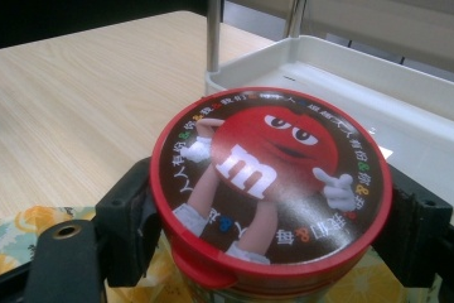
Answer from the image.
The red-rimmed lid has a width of 0.06 metres.
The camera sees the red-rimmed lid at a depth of 0.07 metres.
